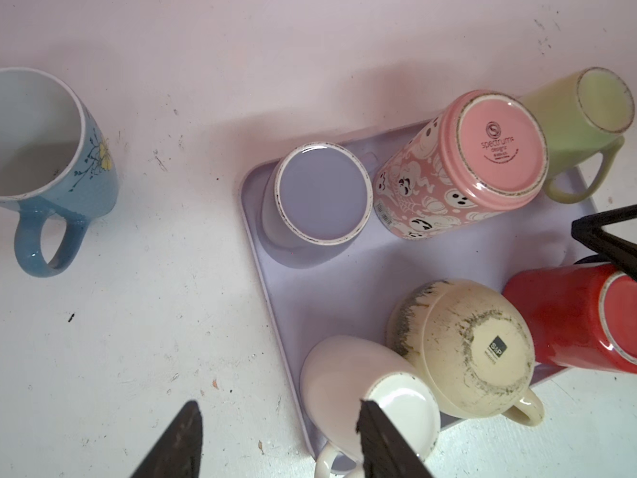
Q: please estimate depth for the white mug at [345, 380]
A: approx. 22.1 cm
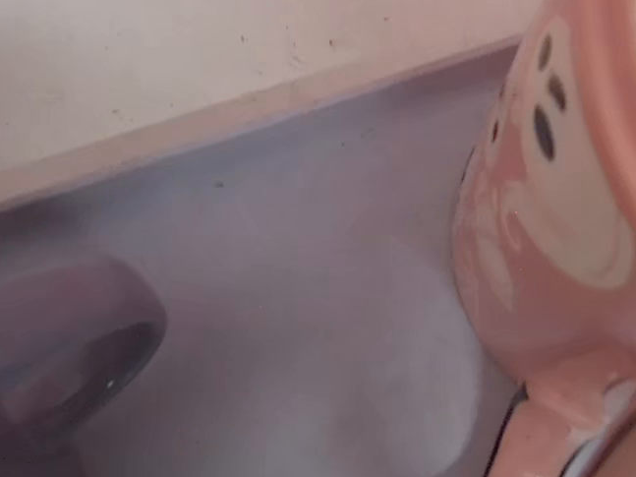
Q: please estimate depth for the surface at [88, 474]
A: approx. 16.9 cm
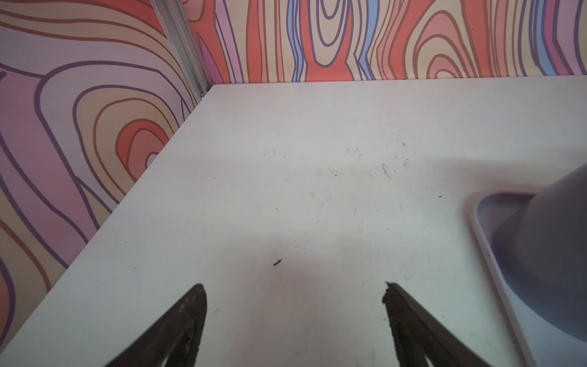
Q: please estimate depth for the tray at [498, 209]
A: approx. 18.6 cm
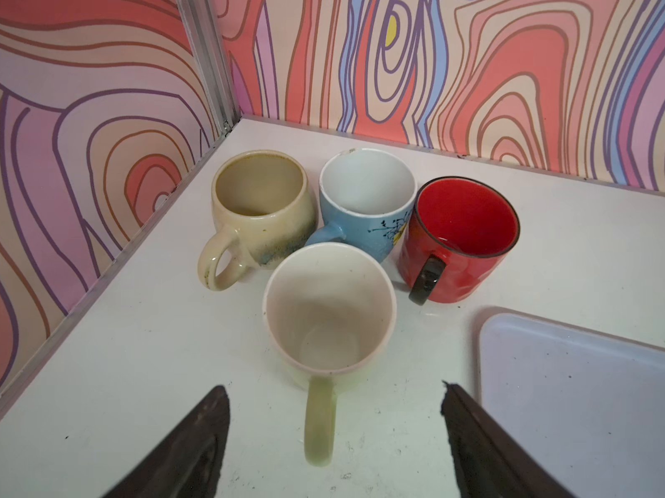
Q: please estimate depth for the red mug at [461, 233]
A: approx. 29.5 cm
